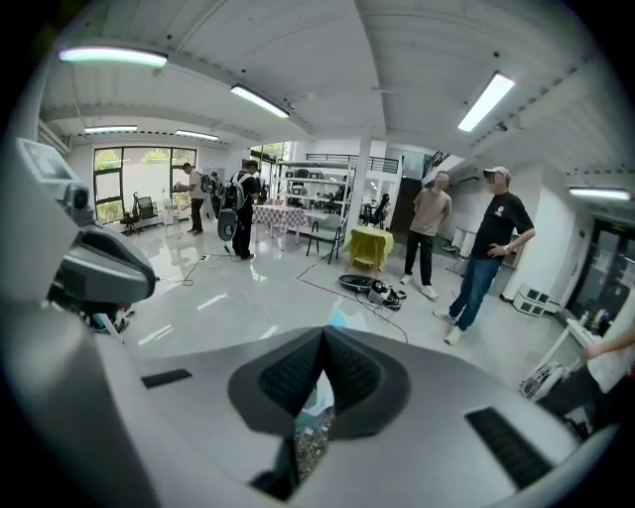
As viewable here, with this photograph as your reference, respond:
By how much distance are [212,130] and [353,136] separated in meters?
3.885

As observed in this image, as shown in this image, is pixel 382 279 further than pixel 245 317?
Yes

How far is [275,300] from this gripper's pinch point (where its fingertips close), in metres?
1.548

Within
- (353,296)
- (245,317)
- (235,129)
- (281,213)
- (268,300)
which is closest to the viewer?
(245,317)

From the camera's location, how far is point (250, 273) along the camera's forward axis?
1888mm

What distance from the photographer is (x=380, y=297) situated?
5.218 feet

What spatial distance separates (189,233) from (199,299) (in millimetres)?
2766

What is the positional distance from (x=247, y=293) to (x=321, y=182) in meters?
2.738

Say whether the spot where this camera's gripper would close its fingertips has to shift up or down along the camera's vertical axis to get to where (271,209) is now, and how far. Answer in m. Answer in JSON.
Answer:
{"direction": "up", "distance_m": 0.824}

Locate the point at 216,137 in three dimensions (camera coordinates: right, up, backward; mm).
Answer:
(-2912, 3128, -2986)

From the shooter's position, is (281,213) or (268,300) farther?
(281,213)

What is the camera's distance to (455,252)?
3548 millimetres

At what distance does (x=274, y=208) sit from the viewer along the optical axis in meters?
2.629

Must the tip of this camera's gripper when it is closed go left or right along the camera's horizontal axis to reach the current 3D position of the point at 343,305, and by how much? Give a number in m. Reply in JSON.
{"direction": "right", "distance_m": 0.234}

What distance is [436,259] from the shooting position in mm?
3143

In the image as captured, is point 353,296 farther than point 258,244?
No

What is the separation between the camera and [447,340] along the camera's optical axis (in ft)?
3.574

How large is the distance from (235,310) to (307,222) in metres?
2.201

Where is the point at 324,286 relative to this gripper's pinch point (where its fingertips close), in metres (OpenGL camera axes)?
(0.030, -0.390, -1.766)

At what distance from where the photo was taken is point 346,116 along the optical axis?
250.7 centimetres

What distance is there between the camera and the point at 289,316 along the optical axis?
1.327 m

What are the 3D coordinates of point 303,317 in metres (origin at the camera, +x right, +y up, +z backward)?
(-0.188, -0.626, -1.330)

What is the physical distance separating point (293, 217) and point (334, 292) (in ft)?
5.340

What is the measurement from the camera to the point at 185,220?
12.661ft

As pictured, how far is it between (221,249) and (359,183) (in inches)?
128.74

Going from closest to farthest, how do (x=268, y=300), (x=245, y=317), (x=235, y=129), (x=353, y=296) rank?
(x=245, y=317), (x=268, y=300), (x=353, y=296), (x=235, y=129)

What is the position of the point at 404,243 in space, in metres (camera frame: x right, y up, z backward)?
(2.042, 0.199, -3.495)
